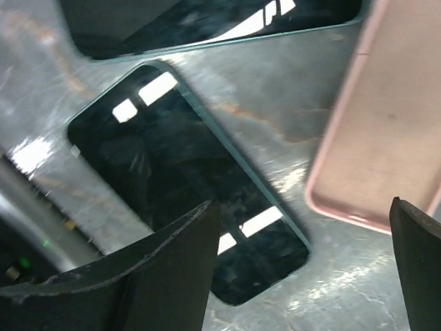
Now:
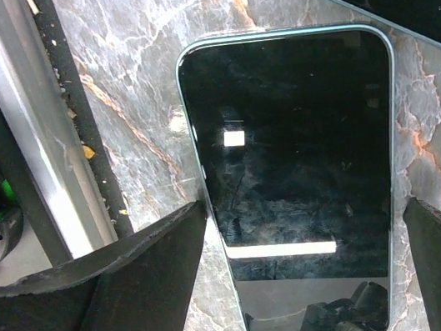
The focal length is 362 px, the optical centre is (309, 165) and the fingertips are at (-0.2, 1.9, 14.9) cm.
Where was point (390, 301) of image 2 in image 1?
[295, 232]
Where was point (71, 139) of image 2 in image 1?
[55, 220]
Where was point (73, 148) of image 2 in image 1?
[59, 226]
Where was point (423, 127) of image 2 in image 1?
[227, 99]
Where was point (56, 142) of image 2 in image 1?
[44, 225]
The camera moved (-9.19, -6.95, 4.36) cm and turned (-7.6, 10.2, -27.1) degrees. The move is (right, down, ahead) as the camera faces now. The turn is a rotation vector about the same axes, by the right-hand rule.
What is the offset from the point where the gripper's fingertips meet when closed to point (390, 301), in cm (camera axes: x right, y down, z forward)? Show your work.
Same point in image 1: (295, 232)
Lens distortion: small
Without the rotation = (295, 232) rotated by (7.6, -10.2, 27.1) degrees = (214, 157)
Shift in x = 214 - 390 = -176 px
Pixels from centre = 214 - 309 = -95 px
Depth = (focal length * move right - pixels from centre * move ahead) / shift = (362 * (-9.19) - (-95) * 4.36) / (-176) = (-3326.78 - (-414.2)) / (-176) = -2912.58 / (-176) = 16.5 cm
Right of the camera = (x - centre x) * depth / focal length = (390 - 309) * 16.5 / 362 = 3.7 cm
Down from the camera = (y - centre y) * depth / focal length = (301 - 165) * 16.5 / 362 = 6.2 cm
From the fingertips = (right, down, depth) - fingertips = (3.7, 6.2, 16.5) - (-0.2, 1.9, 14.9) = (3.9, 4.3, 1.6) cm
Between the fingers? no
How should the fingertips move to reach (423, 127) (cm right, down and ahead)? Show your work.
Same point in image 1: (227, 99)
Lens distortion: small
Without the rotation = (227, 99) rotated by (7.6, -10.2, 27.1) degrees = (209, -5)
Shift in x = 209 - 423 = -214 px
Pixels from centre = 209 - 309 = -100 px
Depth = (focal length * move right - pixels from centre * move ahead) / shift = (362 * (-9.19) - (-100) * 4.36) / (-214) = (-3326.78 - (-436)) / (-214) = -2890.78 / (-214) = 13.5 cm
Right of the camera = (x - centre x) * depth / focal length = (423 - 309) * 13.5 / 362 = 4.3 cm
Down from the camera = (y - centre y) * depth / focal length = (127 - 165) * 13.5 / 362 = -1.4 cm
From the fingertips = (right, down, depth) - fingertips = (4.3, -1.4, 13.5) - (-0.2, 1.9, 14.9) = (4.5, -3.3, -1.4) cm
Between the fingers? no
